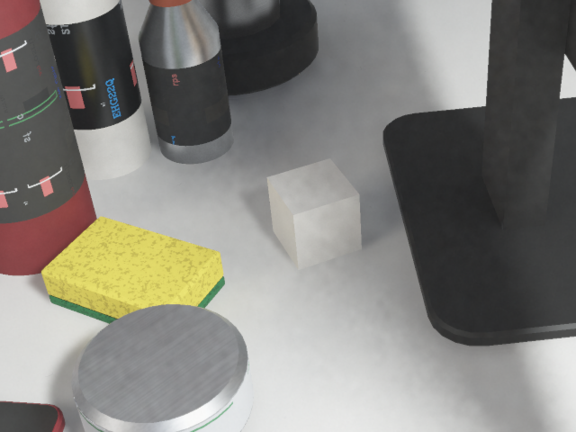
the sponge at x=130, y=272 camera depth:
51.6 cm
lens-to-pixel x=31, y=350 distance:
51.1 cm
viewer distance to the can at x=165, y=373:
44.1 cm
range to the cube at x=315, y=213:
52.5 cm
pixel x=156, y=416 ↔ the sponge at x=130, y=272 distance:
11.5 cm
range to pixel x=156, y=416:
42.1 cm
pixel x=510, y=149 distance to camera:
50.8 cm
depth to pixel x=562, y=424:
44.2 cm
